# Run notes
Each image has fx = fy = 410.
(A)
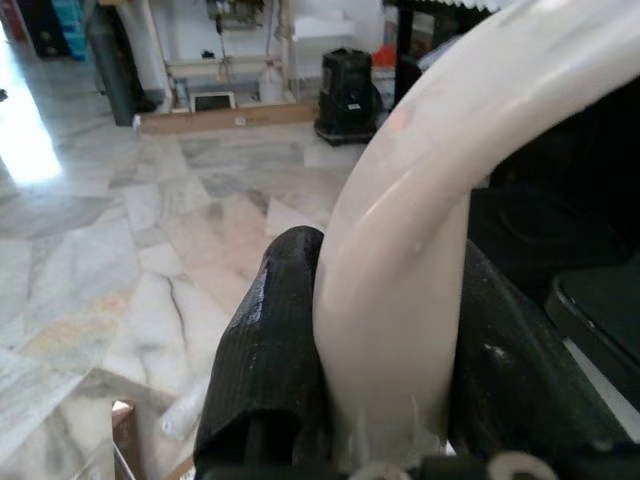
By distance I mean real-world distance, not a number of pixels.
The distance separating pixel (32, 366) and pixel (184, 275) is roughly 404mm.
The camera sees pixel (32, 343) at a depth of 969mm.
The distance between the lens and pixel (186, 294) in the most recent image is 1098mm.
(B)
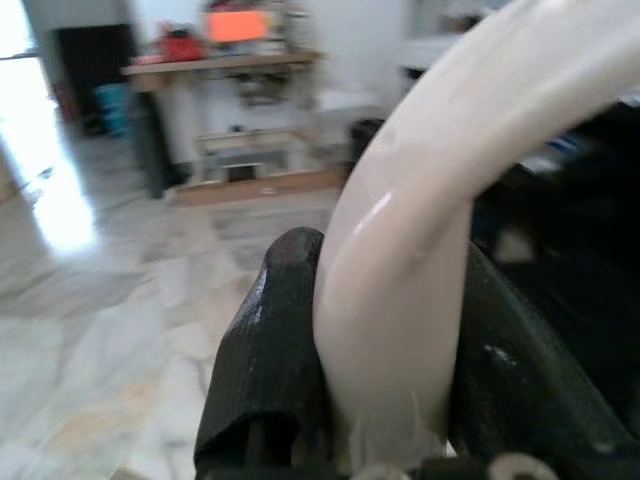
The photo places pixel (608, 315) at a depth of 855mm.
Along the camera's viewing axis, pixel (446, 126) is 77mm out.
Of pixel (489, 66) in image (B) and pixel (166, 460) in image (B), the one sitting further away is pixel (166, 460) in image (B).
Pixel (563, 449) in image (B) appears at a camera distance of 76mm.
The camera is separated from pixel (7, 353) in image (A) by 947mm.
